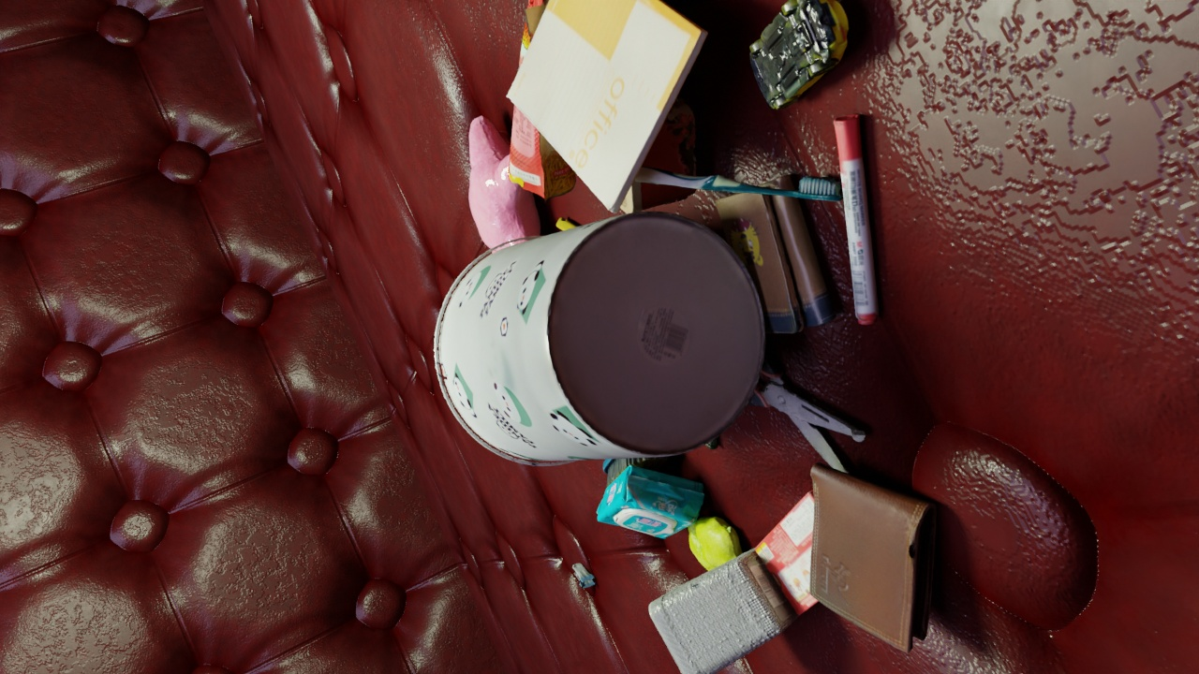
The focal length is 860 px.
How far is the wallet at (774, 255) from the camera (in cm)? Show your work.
Endpoints: (754, 194), (798, 332)
True size ≈ 11.1 cm
Apparent size = sqrt((798 - 754)^2 + (332 - 194)^2) = 145 px
Distance from the camera = focal length * true size / apparent size = 860 * 11.1 / 145 = 65.8 cm
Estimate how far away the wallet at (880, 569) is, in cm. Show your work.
Endpoints: (816, 464), (907, 651)
True size ≈ 16.3 cm
Apparent size = sqrt((907 - 816)^2 + (651 - 464)^2) = 208 px
Distance from the camera = focal length * true size / apparent size = 860 * 16.3 / 208 = 67.4 cm
